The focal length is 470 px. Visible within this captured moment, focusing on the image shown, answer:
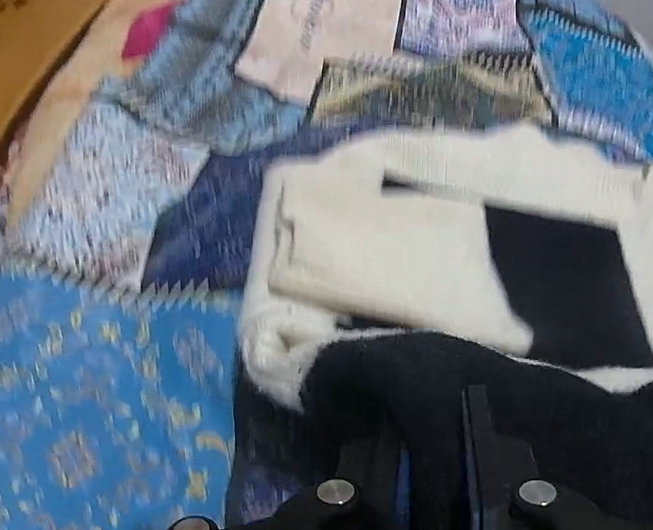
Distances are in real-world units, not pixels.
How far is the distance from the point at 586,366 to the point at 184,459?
0.674ft

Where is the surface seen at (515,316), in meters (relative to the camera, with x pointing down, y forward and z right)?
(0.026, 0.225, 0.095)

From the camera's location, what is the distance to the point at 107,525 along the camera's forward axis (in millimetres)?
188

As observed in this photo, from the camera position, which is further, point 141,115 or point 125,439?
point 141,115

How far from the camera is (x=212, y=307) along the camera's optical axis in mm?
253

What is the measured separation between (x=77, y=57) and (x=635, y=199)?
0.564 m

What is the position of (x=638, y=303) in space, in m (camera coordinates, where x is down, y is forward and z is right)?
(0.023, 0.240, 0.187)

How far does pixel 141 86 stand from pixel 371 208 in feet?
0.791

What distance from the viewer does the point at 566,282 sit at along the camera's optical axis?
0.793 feet

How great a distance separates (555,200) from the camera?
291mm

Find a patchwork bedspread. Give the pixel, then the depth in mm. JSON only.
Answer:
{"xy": [84, 402], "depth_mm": 233}

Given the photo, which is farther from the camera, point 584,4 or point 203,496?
point 584,4

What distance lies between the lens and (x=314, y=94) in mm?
472

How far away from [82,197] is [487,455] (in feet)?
0.970

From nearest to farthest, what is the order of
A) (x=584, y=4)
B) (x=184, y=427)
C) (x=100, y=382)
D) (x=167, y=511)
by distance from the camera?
(x=167, y=511) < (x=184, y=427) < (x=100, y=382) < (x=584, y=4)

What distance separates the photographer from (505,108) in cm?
42.1

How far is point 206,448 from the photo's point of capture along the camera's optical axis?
210 mm

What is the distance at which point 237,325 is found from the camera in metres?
0.240
